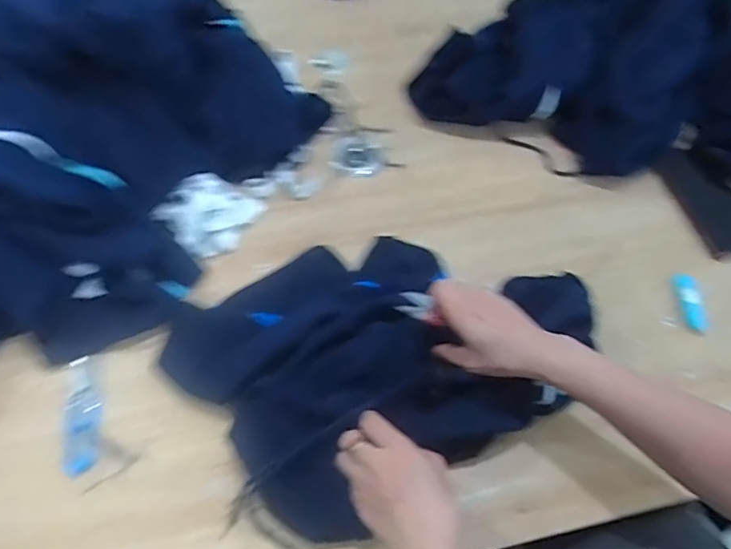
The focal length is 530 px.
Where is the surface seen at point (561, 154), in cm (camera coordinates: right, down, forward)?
(26.3, -16.1, 70.1)

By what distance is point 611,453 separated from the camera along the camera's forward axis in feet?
1.662

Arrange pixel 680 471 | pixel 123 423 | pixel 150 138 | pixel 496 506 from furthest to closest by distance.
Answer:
pixel 150 138 → pixel 123 423 → pixel 496 506 → pixel 680 471

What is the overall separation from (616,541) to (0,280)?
0.654 meters

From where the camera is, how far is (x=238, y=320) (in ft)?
1.909

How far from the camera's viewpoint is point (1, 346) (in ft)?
1.936

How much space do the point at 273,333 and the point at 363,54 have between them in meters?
0.558

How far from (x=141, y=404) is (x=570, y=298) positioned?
459 millimetres

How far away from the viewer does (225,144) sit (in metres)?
0.656

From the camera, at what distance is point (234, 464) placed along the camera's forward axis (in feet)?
1.710

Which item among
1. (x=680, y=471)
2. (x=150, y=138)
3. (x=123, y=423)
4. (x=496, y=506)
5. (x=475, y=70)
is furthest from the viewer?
(x=475, y=70)

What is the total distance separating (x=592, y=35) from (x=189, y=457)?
2.299 ft

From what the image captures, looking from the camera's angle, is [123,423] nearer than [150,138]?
Yes

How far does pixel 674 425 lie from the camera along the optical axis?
15.93 inches

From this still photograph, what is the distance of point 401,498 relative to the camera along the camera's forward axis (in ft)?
1.366

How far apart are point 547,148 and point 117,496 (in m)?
0.641

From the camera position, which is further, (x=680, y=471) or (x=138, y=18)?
(x=138, y=18)

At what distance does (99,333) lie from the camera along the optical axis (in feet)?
1.965

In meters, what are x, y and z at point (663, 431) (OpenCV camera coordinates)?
(0.235, 0.124, 0.409)

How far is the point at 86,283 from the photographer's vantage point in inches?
23.19

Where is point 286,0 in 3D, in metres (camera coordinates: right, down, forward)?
(-0.132, -0.462, 0.908)

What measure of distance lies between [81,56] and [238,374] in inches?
14.06

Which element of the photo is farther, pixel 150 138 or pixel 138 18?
pixel 150 138
